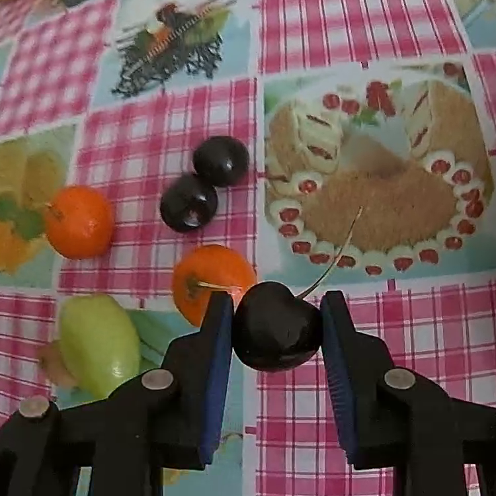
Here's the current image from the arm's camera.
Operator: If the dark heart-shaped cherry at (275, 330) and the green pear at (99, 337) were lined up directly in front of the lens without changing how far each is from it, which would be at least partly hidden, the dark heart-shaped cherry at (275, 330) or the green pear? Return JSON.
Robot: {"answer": "the green pear"}
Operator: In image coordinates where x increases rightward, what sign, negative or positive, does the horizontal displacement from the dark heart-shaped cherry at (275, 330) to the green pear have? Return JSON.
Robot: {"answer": "negative"}
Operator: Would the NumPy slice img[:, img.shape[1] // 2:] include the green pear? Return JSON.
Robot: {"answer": "no"}
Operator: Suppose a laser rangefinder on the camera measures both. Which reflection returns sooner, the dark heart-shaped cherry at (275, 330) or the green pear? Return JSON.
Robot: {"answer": "the dark heart-shaped cherry"}
